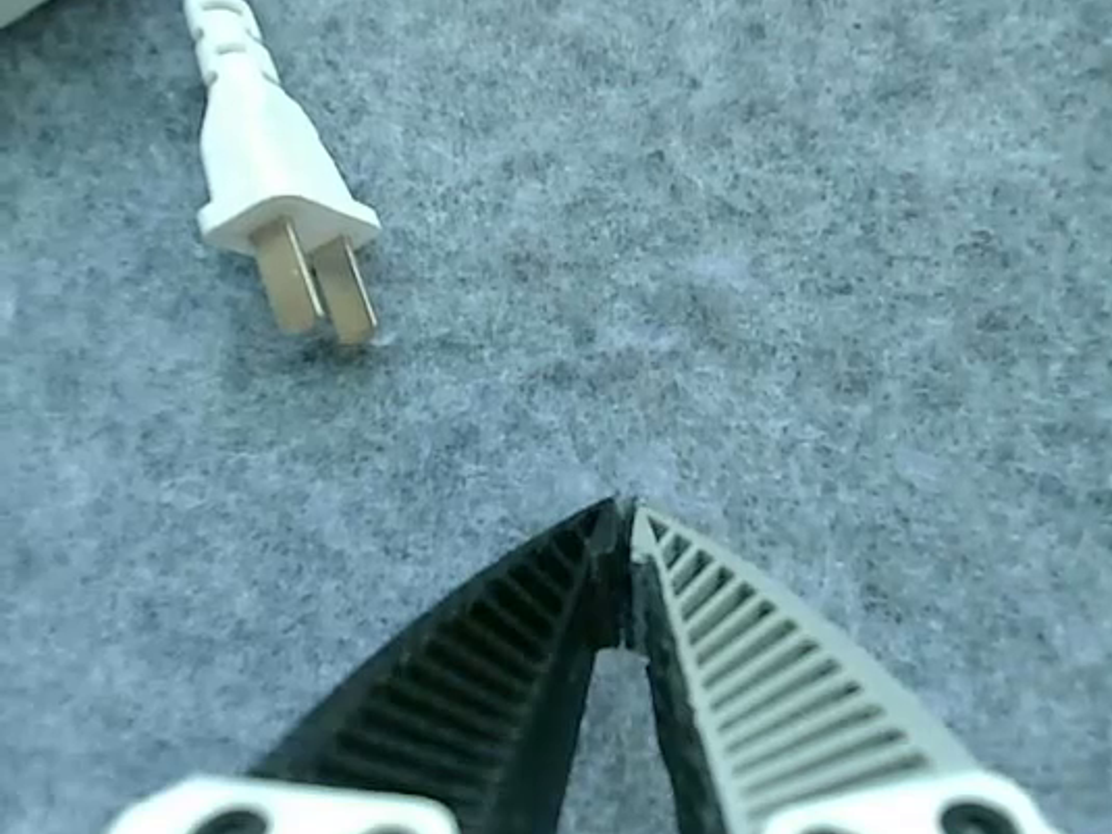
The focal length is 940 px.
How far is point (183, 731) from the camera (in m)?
0.14
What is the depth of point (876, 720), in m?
0.09
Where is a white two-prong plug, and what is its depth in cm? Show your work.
Location: (283, 209)
Edges: (198, 214), (319, 140)
Size in pixels = sqrt((319 - 198)^2 + (214 - 140)^2) = 142 px
Actual size ≈ 2.0 cm
Distance = focal length * actual size / size in pixels = 940 * 2.0 / 142 = 13.2 cm
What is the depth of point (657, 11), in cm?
14.0
